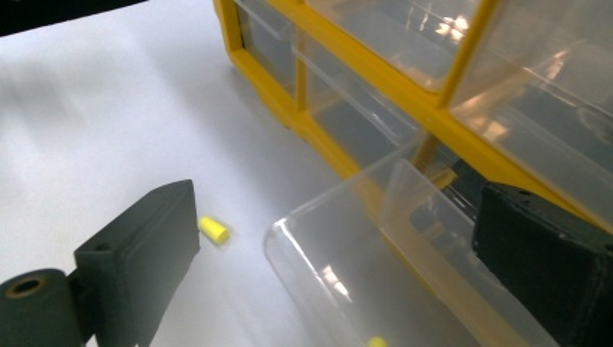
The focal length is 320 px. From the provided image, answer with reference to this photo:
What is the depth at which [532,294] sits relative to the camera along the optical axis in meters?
0.075

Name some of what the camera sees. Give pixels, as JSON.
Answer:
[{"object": "pulled-out clear drawer", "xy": [376, 253]}]

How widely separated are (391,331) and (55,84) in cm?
40.8

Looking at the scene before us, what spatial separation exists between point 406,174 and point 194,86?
26.9 centimetres

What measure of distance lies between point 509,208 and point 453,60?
0.077 metres

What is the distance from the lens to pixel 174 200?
8.1cm

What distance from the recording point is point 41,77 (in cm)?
34.7

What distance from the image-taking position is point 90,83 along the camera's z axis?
1.125 feet

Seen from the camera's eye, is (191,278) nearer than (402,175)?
No

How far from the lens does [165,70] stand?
35.6cm

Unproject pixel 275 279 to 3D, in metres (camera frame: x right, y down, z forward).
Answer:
(-0.021, 0.074, 0.217)

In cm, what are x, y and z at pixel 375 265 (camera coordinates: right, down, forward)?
(4.9, 6.5, 22.2)

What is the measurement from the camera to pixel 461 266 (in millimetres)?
159

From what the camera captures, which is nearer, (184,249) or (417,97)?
(184,249)

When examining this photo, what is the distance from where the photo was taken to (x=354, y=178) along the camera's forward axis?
14.3cm

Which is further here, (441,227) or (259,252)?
(259,252)

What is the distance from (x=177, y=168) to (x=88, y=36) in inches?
10.36

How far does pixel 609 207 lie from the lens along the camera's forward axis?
105 mm
